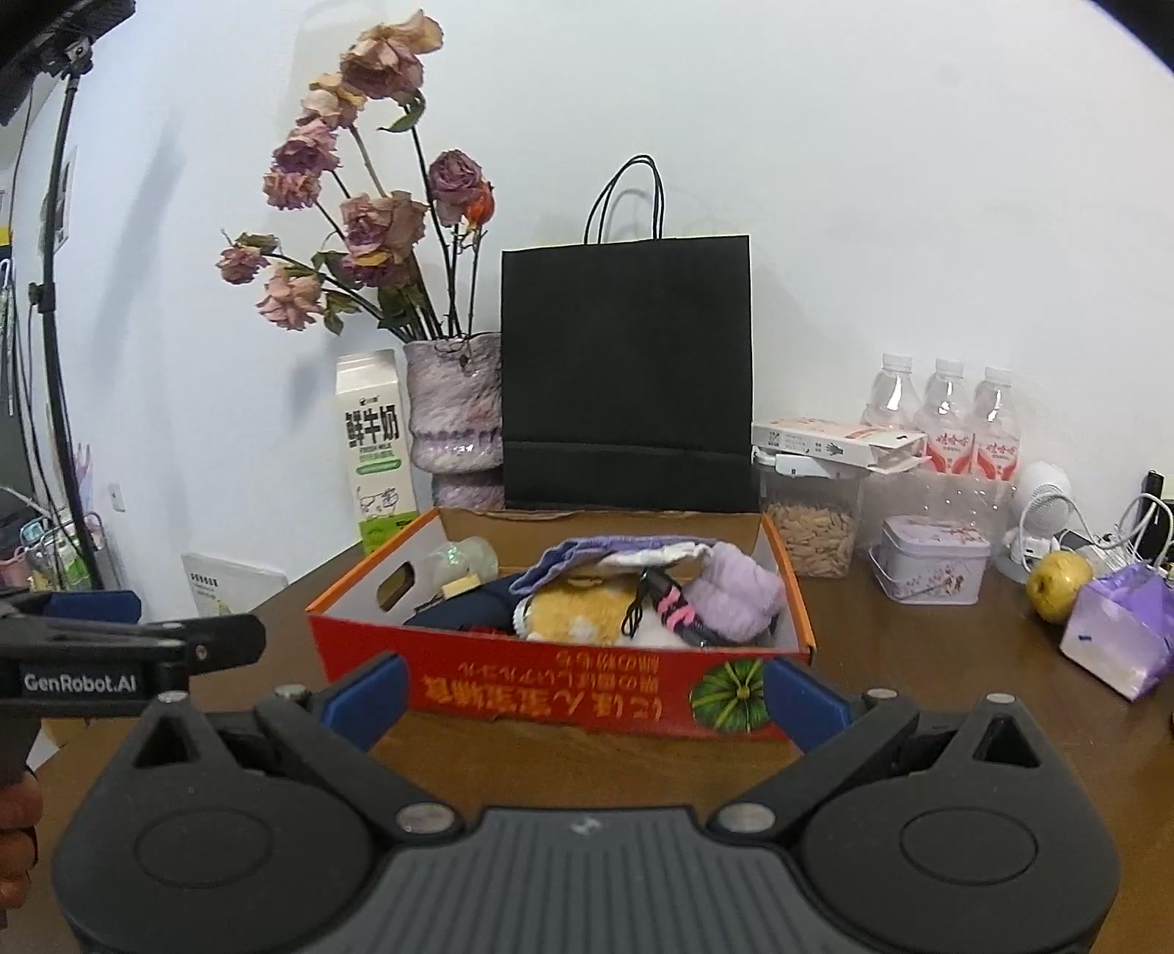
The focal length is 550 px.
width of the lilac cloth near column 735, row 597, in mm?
About 57mm, judging by the image.

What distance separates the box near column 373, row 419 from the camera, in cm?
I'd estimate 54.9cm.

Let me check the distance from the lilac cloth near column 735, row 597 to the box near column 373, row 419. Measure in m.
About 0.420m.

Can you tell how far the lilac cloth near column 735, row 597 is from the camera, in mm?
Roughly 343mm.

